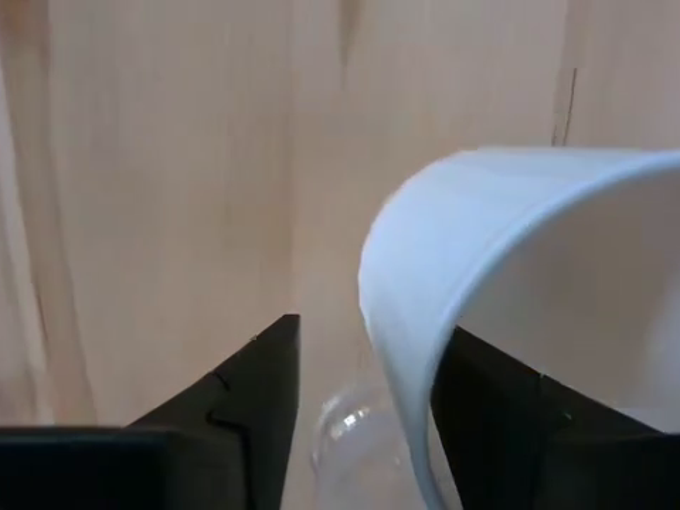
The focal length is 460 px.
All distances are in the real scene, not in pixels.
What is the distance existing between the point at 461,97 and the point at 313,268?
0.249 ft

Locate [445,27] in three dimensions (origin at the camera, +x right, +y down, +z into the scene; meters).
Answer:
(0.034, -0.073, 0.148)

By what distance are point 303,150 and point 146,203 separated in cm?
5.5

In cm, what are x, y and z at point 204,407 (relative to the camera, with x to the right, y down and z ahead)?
(-1.9, 2.1, 6.3)

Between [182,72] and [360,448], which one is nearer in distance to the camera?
[182,72]

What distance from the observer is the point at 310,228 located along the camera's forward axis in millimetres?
157

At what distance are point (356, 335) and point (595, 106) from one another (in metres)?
0.115

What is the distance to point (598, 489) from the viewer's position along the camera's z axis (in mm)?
50

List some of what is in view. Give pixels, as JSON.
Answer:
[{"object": "clear glass", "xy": [346, 424]}]

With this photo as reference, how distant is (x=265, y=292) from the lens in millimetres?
161

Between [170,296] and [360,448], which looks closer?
[170,296]

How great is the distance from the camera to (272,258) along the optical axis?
158 mm

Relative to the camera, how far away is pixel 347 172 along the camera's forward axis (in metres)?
0.154

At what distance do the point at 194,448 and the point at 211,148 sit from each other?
123 millimetres

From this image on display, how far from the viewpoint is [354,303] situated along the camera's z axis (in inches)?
6.51

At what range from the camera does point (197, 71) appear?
0.141 m

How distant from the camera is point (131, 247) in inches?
5.99
